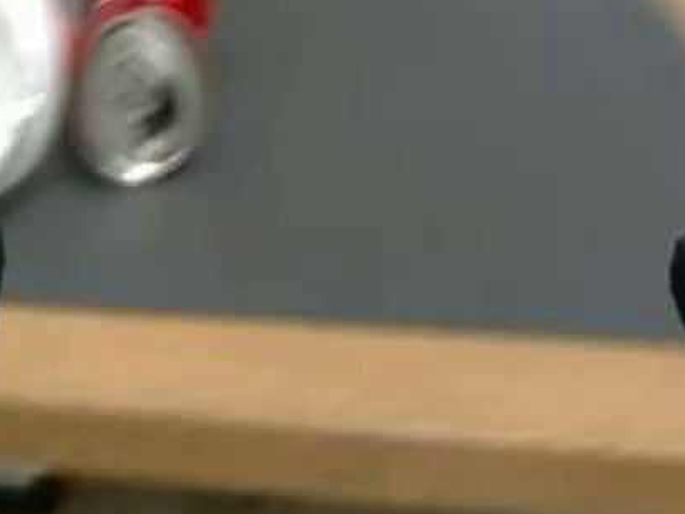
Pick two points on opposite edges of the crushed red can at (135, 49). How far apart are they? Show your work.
True span ≈ 4.9 cm
Endpoints: (77, 44), (202, 55)
Span in pixels = √((202 − 77)² + (55 − 44)²) = 125 px
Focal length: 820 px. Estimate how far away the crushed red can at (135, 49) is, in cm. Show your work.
Depth = focal length × true span ÷ span in pixels = 820 × 4.9 ÷ 125 = 32.1 cm
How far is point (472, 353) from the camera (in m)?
0.26
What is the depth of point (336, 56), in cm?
43.7
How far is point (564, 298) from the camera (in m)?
0.28
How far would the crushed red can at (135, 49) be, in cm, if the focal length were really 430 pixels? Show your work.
Depth = focal length × true span ÷ span in pixels = 430 × 4.9 ÷ 125 = 16.9 cm
